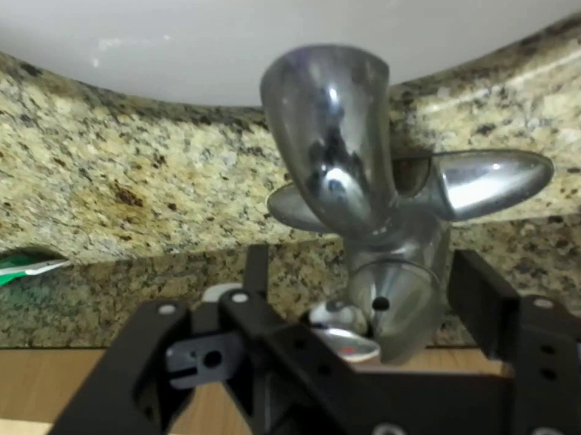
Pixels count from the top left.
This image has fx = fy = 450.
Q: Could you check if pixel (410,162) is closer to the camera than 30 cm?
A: Yep.
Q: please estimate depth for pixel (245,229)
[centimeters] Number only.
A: 32.6
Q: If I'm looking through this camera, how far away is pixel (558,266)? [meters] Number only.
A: 0.254
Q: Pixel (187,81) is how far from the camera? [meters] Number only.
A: 0.237
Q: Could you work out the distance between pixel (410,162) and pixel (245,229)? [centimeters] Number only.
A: 13.6
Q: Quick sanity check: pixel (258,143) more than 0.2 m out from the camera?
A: Yep.
